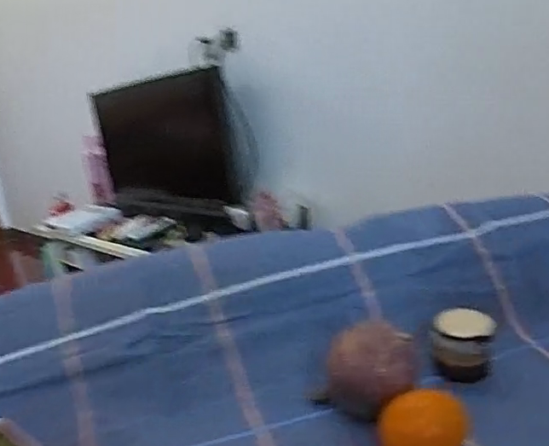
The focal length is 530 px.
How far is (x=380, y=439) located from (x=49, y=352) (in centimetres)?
19.5

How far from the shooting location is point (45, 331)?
0.947 ft

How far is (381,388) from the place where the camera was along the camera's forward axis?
22.7 centimetres

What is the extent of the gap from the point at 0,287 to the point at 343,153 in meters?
2.47

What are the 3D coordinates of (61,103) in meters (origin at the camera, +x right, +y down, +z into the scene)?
(-1.107, -0.690, 2.585)

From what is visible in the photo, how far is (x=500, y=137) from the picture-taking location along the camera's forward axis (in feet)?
3.63

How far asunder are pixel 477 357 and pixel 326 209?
4.197ft

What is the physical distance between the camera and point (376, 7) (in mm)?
1239

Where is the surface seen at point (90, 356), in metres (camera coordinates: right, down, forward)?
(-0.106, 0.072, 0.280)

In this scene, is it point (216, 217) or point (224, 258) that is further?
point (216, 217)

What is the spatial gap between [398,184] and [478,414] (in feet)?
3.73

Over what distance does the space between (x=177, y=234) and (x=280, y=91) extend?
1.788ft

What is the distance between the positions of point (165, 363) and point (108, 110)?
182.5 cm

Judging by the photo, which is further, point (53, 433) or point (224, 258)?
point (224, 258)

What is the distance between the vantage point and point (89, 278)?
1.040 feet

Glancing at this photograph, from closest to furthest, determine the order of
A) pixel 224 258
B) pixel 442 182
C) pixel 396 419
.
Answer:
pixel 396 419, pixel 224 258, pixel 442 182

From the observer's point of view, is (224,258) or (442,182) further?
(442,182)

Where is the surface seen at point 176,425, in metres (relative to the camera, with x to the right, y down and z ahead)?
(-0.053, 0.105, 0.256)

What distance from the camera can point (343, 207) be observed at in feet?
4.89

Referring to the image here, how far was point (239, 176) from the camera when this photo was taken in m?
1.64

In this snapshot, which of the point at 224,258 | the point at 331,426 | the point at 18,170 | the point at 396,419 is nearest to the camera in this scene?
the point at 396,419

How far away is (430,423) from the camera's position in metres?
0.20
